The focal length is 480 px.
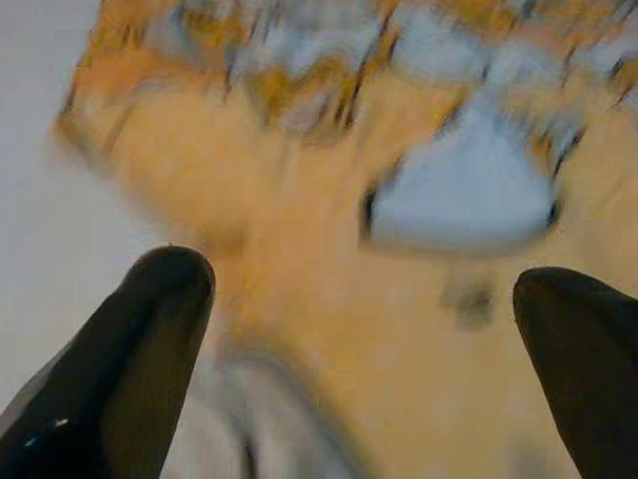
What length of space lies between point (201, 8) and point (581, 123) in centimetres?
42.9

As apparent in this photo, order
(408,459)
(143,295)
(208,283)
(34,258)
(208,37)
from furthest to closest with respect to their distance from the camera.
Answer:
1. (208,37)
2. (34,258)
3. (408,459)
4. (208,283)
5. (143,295)

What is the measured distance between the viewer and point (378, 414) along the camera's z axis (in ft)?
0.621

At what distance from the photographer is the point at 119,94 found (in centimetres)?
38.6

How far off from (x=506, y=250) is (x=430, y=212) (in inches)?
1.56

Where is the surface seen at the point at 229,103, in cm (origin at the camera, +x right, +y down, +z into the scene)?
(-6.5, -9.9, 35.2)

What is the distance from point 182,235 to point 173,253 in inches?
8.88

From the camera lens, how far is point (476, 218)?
23.5 centimetres

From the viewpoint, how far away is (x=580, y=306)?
8.1 centimetres

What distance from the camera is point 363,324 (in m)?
0.208

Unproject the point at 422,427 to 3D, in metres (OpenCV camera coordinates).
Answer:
(0.040, 0.073, 0.186)

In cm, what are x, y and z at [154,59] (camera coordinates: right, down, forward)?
(-15.4, -16.8, 44.9)

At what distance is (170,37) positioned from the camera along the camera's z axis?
1.611 feet

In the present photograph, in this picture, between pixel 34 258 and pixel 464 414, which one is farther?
pixel 34 258

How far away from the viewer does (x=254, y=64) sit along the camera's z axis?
444 mm

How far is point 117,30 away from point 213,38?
10.7cm

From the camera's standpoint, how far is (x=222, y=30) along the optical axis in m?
0.510

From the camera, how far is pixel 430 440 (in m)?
0.184

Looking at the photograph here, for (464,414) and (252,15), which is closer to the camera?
(464,414)

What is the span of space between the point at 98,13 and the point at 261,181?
42.7 centimetres

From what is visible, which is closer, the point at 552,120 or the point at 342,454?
the point at 342,454

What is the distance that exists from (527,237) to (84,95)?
14.25 inches

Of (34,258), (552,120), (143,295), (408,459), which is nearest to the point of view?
(143,295)
